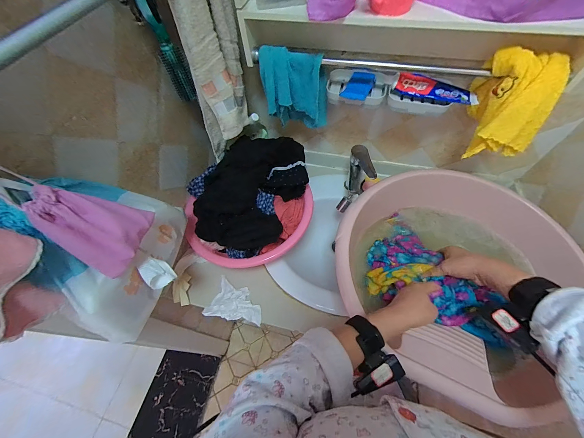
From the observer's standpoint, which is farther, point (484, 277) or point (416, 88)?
point (416, 88)

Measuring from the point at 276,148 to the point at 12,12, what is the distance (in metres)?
0.449

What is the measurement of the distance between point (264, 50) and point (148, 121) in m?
0.285

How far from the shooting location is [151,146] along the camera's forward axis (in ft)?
1.784

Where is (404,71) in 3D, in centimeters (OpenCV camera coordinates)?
(22.7, -29.8, 50.4)

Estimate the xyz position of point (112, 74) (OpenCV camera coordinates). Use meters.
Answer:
(-0.311, -0.251, 0.432)

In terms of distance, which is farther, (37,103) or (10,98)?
(37,103)

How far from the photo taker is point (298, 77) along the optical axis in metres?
0.539

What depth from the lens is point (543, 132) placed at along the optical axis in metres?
0.609

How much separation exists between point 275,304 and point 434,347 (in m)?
0.576

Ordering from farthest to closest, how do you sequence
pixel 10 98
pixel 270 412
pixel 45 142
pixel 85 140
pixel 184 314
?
pixel 184 314 → pixel 85 140 → pixel 45 142 → pixel 10 98 → pixel 270 412

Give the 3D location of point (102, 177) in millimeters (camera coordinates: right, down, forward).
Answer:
(-338, -74, 447)

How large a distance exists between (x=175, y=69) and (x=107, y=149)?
0.203 metres

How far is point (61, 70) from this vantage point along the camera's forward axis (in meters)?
0.353

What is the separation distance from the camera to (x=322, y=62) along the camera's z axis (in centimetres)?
51.1

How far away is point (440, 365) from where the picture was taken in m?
0.411

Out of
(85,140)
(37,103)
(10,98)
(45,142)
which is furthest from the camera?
(85,140)

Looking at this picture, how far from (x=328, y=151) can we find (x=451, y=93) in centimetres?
39.7

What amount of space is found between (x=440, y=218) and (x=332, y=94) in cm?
40.4

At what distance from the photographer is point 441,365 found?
0.411m

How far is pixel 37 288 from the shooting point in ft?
1.013

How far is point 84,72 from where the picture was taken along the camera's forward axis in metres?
0.386

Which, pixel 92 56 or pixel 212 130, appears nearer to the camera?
pixel 92 56
